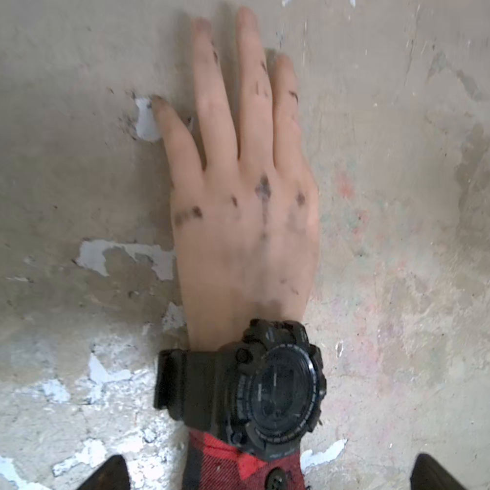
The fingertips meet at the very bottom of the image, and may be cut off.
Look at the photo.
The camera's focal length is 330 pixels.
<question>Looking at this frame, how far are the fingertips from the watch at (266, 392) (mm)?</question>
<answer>I'd put it at 41 mm.</answer>
